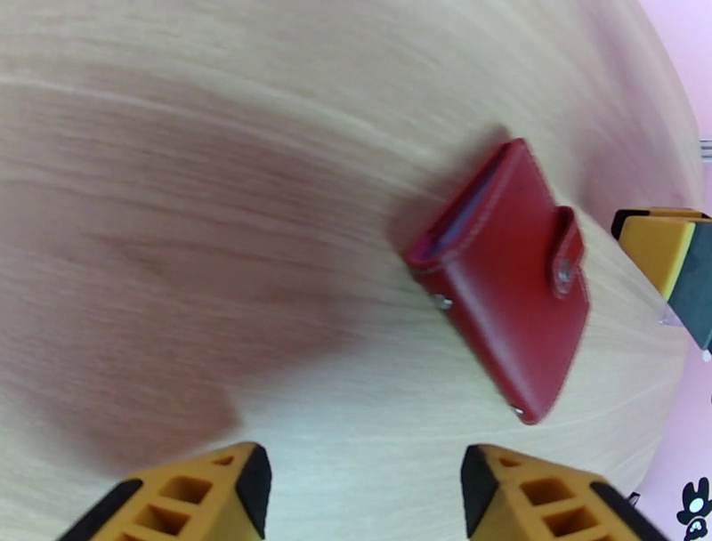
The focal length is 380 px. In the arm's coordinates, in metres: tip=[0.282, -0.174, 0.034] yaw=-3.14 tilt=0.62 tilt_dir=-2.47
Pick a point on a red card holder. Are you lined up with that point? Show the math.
Red card holder: pixel (497, 260)
Spot straight below the gripper: (323, 419)
Error right in the image ≈ 0.052 m
Error up in the image ≈ 0.052 m
Image right, in the arm's axes = (cos(yaw), sin(yaw)) = (cos(-3.14), sin(-3.14)) = (-1.000, -0.002)
Image up, in the arm's axes = (-sin(yaw), cos(yaw)) = (0.002, -1.000)
Move = error right · image right + error up · image up = 0.052 · (-1.000, -0.002) + 0.052 · (0.002, -1.000) = (-0.052, -0.052) m
Target = tip + move = (0.282, -0.174) + (-0.052, -0.052) = (0.230, -0.226) m
Length of the move = √((-0.052)² + (-0.052)²) = 0.074 m
Lined up (within 0.02 m)? 0.074 ≥ 0.02, so no
